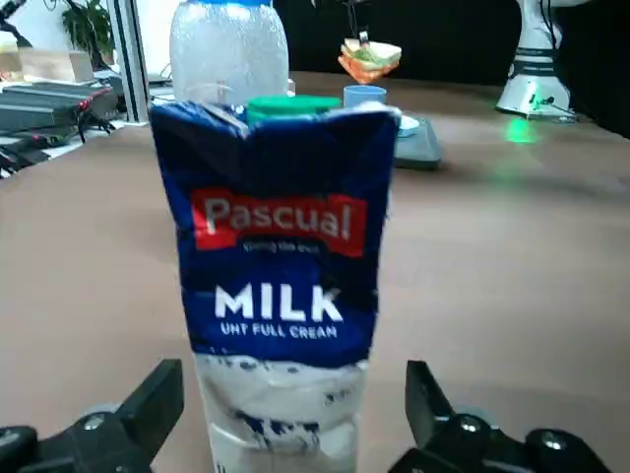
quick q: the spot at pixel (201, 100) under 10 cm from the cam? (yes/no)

No.

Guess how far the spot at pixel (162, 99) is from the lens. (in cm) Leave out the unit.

108.9

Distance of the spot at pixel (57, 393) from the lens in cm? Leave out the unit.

25.0

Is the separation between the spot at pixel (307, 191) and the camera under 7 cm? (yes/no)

No.

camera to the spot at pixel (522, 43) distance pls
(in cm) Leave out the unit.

111.3

